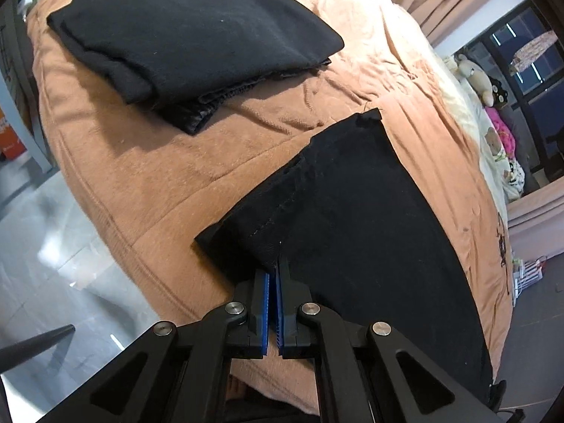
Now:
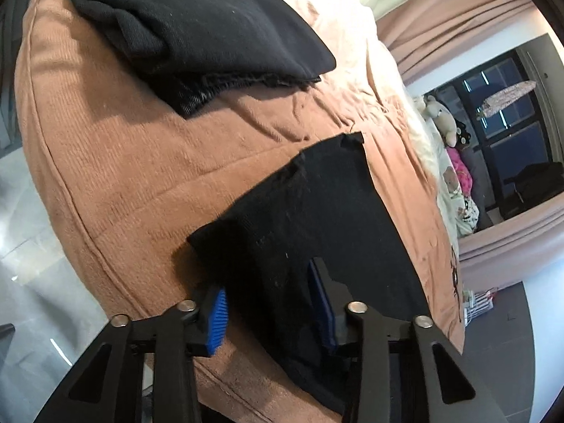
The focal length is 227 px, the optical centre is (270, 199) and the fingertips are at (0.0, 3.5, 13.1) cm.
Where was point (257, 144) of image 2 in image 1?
[265, 141]
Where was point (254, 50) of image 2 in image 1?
[243, 57]
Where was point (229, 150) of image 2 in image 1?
[237, 154]
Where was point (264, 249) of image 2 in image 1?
[273, 241]
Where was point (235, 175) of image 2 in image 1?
[244, 175]
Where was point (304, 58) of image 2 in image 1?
[307, 44]
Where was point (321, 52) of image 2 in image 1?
[326, 34]
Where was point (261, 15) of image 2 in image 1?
[255, 11]
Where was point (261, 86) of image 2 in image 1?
[266, 83]
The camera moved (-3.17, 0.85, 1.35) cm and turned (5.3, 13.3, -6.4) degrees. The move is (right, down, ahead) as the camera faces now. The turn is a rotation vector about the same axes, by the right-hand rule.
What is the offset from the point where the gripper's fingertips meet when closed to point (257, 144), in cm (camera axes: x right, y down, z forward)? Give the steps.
In image 1: (265, 141)
Lens distortion: small
Without the rotation = (265, 141) rotated by (-5.3, -13.3, 6.4) degrees = (217, 158)
Shift in x = 217 - 257 = -40 px
Pixels from centre = 217 - 270 = -53 px
Depth = (focal length · move right - pixels from centre · move ahead) / shift = (227 · (-3.17) - (-53) · 1.35) / (-40) = (-719.59 - (-71.55)) / (-40) = -648.04 / (-40) = 16.2 cm
Right of the camera = (x - centre x) · depth / focal length = (257 - 270) · 16.2 / 227 = -0.9 cm
Down from the camera = (y - centre y) · depth / focal length = (144 - 199) · 16.2 / 227 = -3.9 cm
From the fingertips = (right, down, depth) - fingertips = (-0.9, -3.9, 16.2) - (0.0, 3.5, 13.1) = (-0.9, -7.4, 3.1) cm
Is that point where the fingertips would close? no
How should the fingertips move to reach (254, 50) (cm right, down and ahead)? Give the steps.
In image 1: (243, 57)
Lens distortion: noticeable, but triangulation still works here
Without the rotation = (243, 57) rotated by (-5.3, -13.3, 6.4) degrees = (205, 74)
Shift in x = 205 - 254 = -49 px
Pixels from centre = 205 - 270 = -65 px
Depth = (focal length · move right - pixels from centre · move ahead) / shift = (227 · (-3.17) - (-65) · 1.35) / (-49) = (-719.59 - (-87.75)) / (-49) = -631.84 / (-49) = 12.9 cm
Right of the camera ≈ -1.1 cm
Down from the camera ≈ -10.0 cm
From the fingertips = (right, down, depth) - fingertips = (-1.1, -10.0, 12.9) - (0.0, 3.5, 13.1) = (-1.1, -13.5, -0.2) cm
Is that point where the fingertips would close? no
